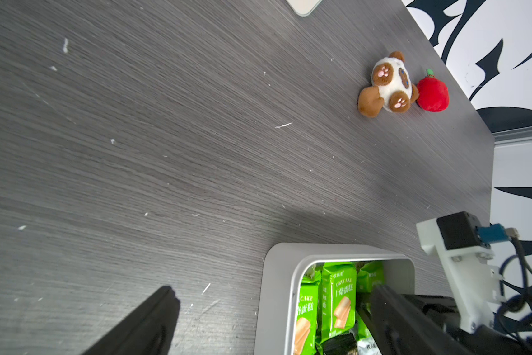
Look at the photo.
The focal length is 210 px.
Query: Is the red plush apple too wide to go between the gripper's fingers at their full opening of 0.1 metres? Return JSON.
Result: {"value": false}
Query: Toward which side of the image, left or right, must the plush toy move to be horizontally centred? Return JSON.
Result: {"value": "left"}
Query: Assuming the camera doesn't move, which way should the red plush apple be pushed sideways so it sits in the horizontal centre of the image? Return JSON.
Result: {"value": "left"}
